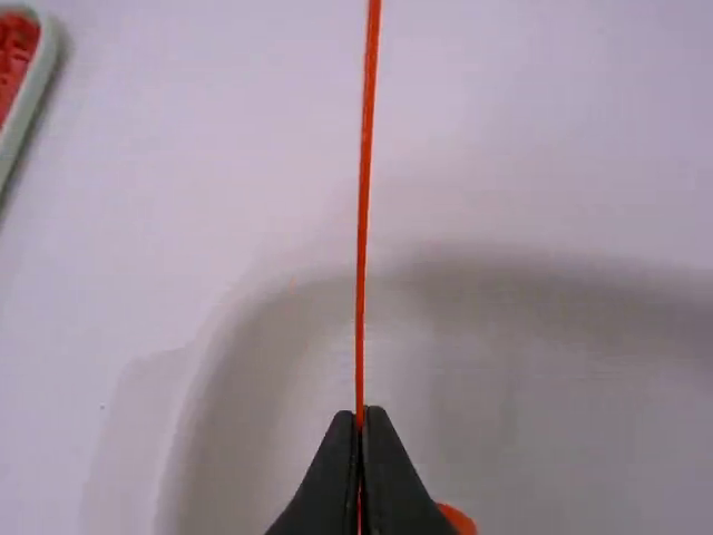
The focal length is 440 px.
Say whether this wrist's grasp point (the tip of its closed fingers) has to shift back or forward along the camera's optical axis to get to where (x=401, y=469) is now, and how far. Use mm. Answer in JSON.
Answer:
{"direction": "back", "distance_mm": 29}

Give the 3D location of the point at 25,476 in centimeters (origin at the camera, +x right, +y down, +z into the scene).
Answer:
(-13.9, 8.5, 18.1)

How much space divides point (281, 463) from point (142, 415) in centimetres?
6.4

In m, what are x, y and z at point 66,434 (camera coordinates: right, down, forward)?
(-0.123, 0.068, 0.182)

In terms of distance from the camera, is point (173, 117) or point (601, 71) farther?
point (173, 117)

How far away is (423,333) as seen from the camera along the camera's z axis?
159 millimetres

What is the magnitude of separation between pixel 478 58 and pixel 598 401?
0.145 meters

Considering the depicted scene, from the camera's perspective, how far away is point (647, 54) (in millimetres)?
171

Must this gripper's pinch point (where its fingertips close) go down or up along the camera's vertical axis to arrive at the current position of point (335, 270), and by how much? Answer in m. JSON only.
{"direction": "up", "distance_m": 0.036}

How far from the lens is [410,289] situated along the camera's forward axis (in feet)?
0.545

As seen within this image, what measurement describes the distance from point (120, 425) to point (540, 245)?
181 millimetres

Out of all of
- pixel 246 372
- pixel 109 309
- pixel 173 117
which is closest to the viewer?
pixel 246 372

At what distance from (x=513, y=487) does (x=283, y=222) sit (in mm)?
131

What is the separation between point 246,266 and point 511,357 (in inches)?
4.35

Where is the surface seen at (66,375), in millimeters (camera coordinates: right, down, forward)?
(-128, 45, 190)

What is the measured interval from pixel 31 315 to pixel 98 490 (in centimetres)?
8.8

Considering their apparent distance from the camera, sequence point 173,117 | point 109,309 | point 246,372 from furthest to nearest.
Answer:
point 173,117 > point 109,309 > point 246,372

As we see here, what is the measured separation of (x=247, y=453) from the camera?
163 mm

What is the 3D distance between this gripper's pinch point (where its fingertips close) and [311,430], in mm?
70

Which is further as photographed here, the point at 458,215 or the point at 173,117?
the point at 173,117

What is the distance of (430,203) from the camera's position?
17.4 cm

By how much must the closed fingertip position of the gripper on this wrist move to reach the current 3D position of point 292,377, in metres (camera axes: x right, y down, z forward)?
(-0.026, 0.005, 0.072)

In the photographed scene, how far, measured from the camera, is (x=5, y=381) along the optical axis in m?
0.196

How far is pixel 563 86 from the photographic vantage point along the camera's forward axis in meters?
0.176

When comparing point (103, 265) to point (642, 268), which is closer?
point (642, 268)

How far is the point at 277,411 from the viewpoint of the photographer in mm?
165

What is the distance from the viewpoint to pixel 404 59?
19.6cm
